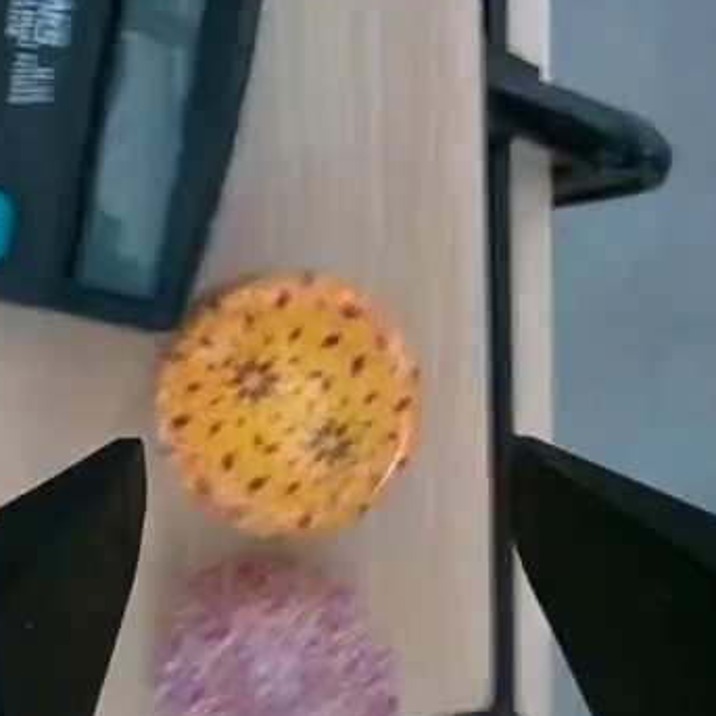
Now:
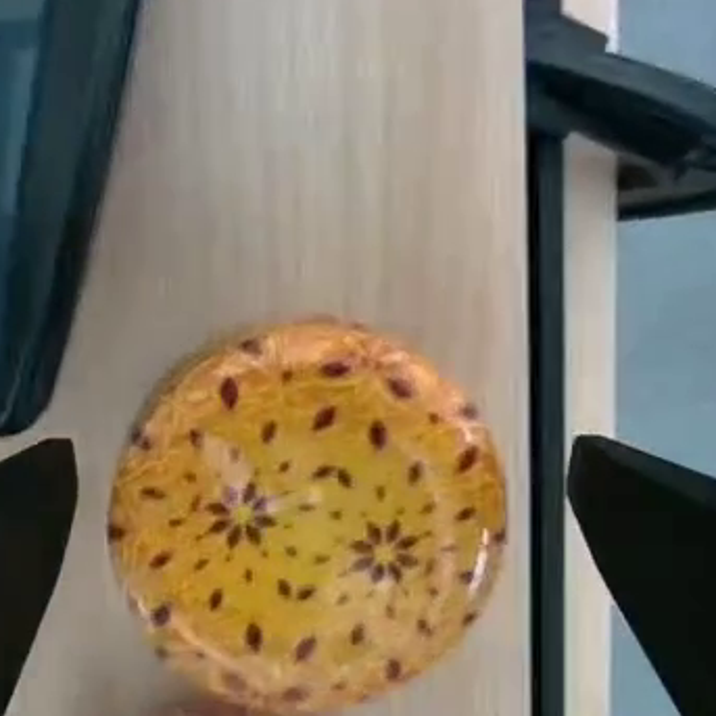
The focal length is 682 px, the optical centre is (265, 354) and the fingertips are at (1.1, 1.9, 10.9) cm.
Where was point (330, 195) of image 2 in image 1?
[347, 179]
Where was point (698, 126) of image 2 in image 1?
[603, 138]
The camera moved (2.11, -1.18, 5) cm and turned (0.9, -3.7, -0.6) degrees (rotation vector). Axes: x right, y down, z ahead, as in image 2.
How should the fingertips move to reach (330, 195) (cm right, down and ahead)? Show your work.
Same point in image 1: (347, 179)
Lens distortion: small
With the camera's turn undone = (347, 179) rotated by (-0.9, 3.7, 0.6) degrees = (393, 190)
Shift in x = 393 − 330 = 63 px
Pixels from centre = 393 − 265 = 128 px
Depth = (focal length × move right − pixels from centre × move ahead) / shift = (682 × 2.11 − 128 × 5) / 63 = (1439.02 − 640) / 63 = 799.02 / 63 = 12.7 cm
Right of the camera = (x − centre x) × depth / focal length = (330 − 265) × 12.7 / 682 = 1.2 cm
Down from the camera = (y − centre y) × depth / focal length = (195 − 354) × 12.7 / 682 = -3.0 cm
From the fingertips = (right, down, depth) − fingertips = (1.2, -3.0, 12.7) − (1.1, 1.9, 10.9) = (0.1, -4.9, 1.8) cm
Between the fingers? no
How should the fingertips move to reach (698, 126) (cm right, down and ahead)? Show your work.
Same point in image 1: (603, 138)
Lens distortion: small
With the camera's turn undone = (603, 138) rotated by (-0.9, 3.7, 0.6) degrees = (660, 146)
Shift in x = 660 − 698 = -38 px
Pixels from centre = 660 − 265 = 395 px
Depth = (focal length × move right − pixels from centre × move ahead) / shift = (682 × 2.11 − 395 × 5) / (-38) = (1439.02 − 1975) / (-38) = -535.98 / (-38) = 14.1 cm
Right of the camera = (x − centre x) × depth / focal length = (698 − 265) × 14.1 / 682 = 9.0 cm
Down from the camera = (y − centre y) × depth / focal length = (126 − 354) × 14.1 / 682 = -4.7 cm
From the fingertips = (right, down, depth) − fingertips = (9.0, -4.7, 14.1) − (1.1, 1.9, 10.9) = (7.9, -6.6, 3.2) cm
Between the fingers? no
